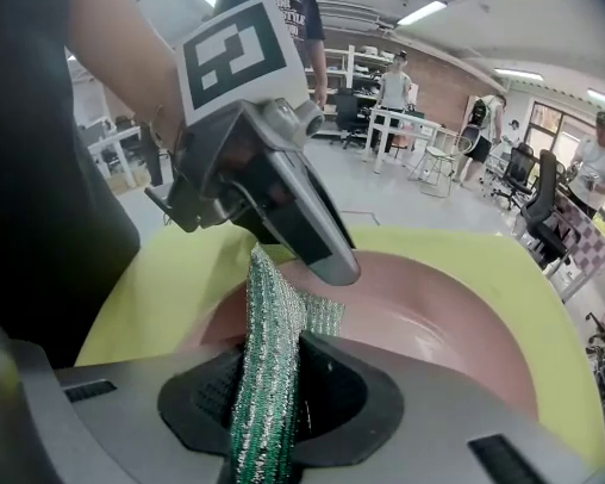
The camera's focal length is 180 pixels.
For this image, determine the depth of the green glittery scrubber at (x=268, y=337). In centimetres, please. Round it. Tell me briefly. -> I'd estimate 8 cm.
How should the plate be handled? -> Hold it steady by the rim and avoid knocking or dropping it.
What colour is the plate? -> Dusty pink
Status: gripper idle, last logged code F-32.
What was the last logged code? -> F-32
Checking: how far is the spot at (x=348, y=256) from my camera right now, in centimetres? Round it. Tell me briefly. -> Close to 12 cm.
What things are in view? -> A sparkly scrubber, a plate, two grippers, a marker tag, a table, chairs, shelves and several people.
